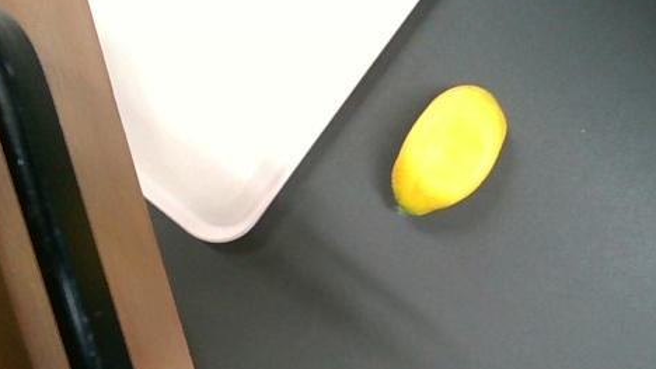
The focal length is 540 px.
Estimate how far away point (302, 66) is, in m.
0.353
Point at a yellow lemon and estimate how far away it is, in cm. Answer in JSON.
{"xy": [452, 146], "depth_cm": 31.4}
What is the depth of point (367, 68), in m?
0.351
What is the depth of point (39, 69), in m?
0.111
